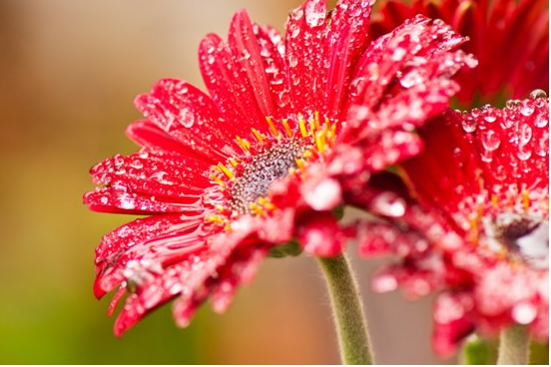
Operator: How far is the flower stem at (347,311) away from the flower center disc at (264,174)? Roughly is fine.
Robot: 5 cm
Operator: Check whether the distance from the camera to the flower stem at (347,311) is below 60 cm. Answer yes or no.
Robot: Yes
Operator: Answer this for the image: the elongated petal at (251,60) closer to the camera than the second red gerbera flower at (471,220)? Answer yes or no.
Robot: No
Operator: From the camera, how far is the flower center disc at (264,174)? Roughly is fine.
Robot: 28 cm
Operator: Give me the range from the camera to the red petal at (306,55). Roughly is fine.
Robot: 26 cm
